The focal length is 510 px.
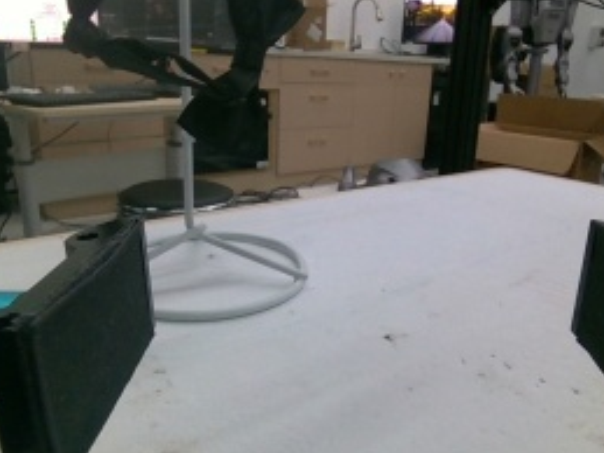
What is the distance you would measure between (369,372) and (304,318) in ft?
0.192

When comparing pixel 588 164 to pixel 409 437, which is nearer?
pixel 409 437

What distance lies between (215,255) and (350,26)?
11.782 ft

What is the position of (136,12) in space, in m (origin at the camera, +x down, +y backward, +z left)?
(-0.754, -1.783, 0.584)

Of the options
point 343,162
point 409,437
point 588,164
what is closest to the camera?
point 409,437

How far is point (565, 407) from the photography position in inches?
8.38

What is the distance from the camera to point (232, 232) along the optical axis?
40.2cm

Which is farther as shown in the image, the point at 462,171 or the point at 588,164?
the point at 588,164

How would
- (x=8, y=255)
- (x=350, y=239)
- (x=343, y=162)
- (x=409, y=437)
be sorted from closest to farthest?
(x=409, y=437) < (x=8, y=255) < (x=350, y=239) < (x=343, y=162)

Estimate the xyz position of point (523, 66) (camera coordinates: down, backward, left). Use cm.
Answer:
(-114.4, -356.0, -158.6)

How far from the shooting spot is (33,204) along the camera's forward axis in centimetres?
166.6

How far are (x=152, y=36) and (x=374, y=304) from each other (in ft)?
5.924

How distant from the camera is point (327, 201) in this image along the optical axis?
0.514 metres

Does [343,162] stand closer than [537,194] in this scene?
No

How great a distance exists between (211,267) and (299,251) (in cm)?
7.0

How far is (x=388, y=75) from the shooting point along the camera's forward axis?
3622 mm

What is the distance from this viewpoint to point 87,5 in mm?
299

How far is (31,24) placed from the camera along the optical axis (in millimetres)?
1517

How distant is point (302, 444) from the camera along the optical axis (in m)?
0.188

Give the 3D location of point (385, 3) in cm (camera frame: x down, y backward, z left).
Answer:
(-166.9, -374.6, -62.9)

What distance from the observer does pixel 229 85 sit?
301 mm

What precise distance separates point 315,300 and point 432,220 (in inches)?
8.08

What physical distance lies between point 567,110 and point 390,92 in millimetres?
1610
